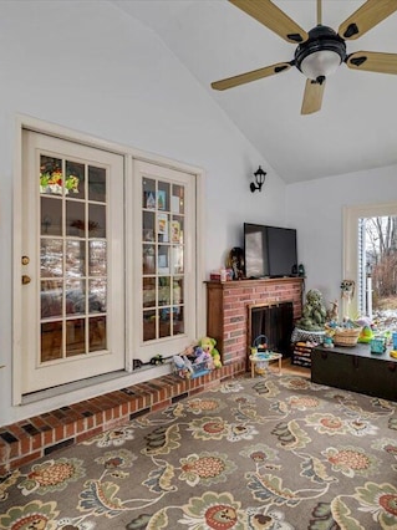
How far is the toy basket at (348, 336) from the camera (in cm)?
340.0
